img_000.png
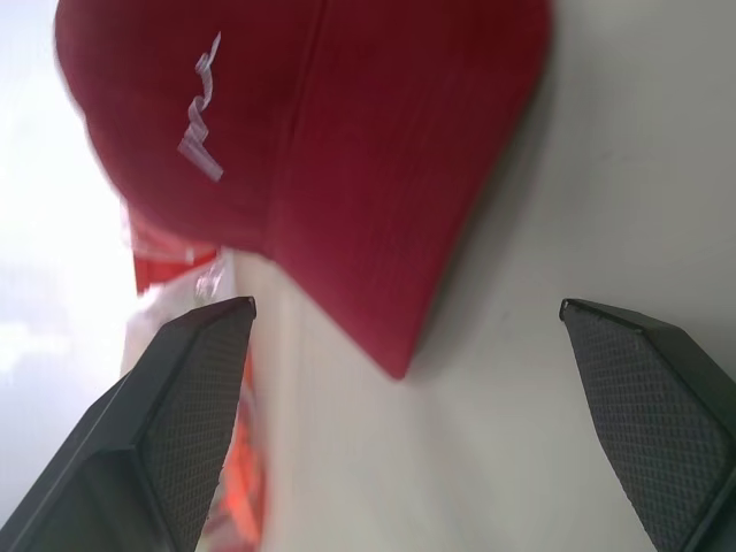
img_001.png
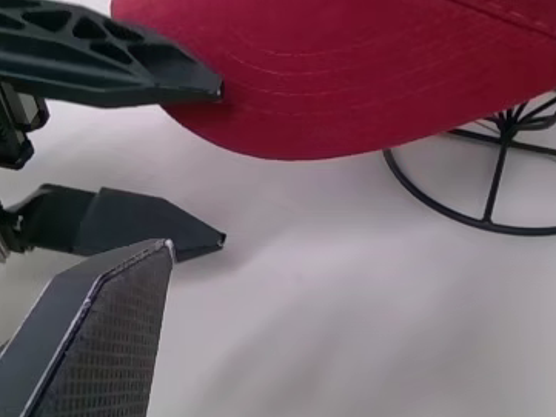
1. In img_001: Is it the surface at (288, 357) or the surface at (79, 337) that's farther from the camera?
the surface at (288, 357)
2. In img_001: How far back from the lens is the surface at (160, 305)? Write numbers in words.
ten centimetres
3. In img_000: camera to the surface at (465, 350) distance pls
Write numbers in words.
fifteen centimetres
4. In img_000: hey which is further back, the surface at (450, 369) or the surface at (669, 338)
the surface at (450, 369)
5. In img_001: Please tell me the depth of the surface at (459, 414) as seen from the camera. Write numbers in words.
twenty-one centimetres
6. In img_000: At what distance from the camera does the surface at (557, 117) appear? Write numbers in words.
eleven centimetres
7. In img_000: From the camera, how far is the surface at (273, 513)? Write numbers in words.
thirty-nine centimetres
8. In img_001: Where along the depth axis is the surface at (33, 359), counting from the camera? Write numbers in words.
six centimetres
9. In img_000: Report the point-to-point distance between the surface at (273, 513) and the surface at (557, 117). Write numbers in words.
thirty-nine centimetres
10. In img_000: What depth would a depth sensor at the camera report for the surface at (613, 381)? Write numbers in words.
eight centimetres
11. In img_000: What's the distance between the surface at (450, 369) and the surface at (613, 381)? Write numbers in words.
eight centimetres
